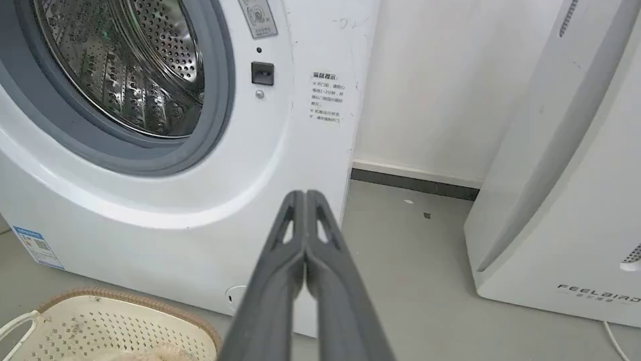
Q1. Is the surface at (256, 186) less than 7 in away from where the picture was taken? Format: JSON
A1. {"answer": false}

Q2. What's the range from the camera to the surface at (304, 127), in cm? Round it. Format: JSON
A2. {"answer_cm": 33}

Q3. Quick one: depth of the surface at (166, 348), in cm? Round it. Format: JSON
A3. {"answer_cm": 50}

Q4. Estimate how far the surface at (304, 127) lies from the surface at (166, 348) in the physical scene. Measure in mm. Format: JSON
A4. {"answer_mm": 429}

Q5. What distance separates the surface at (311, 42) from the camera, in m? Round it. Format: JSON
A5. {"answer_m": 0.28}

